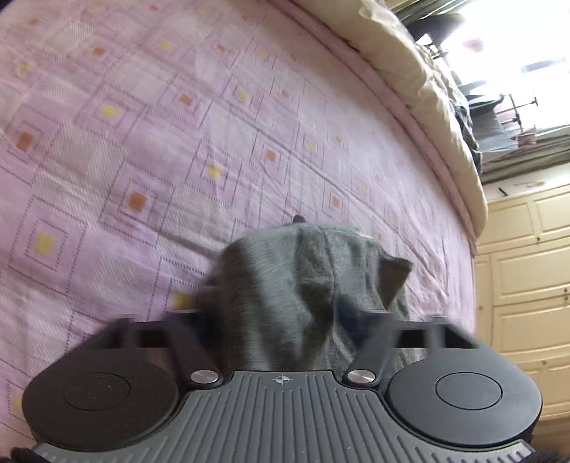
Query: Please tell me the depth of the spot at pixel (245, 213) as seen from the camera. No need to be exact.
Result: 18 cm
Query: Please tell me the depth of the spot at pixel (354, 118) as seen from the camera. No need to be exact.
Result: 33 cm
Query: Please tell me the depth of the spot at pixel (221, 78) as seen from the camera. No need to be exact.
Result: 18 cm
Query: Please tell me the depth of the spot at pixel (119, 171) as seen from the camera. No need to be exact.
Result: 12 cm
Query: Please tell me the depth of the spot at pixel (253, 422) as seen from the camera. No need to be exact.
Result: 5 cm
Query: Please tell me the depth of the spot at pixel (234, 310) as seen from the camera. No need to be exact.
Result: 12 cm
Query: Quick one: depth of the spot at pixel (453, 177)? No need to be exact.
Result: 61 cm
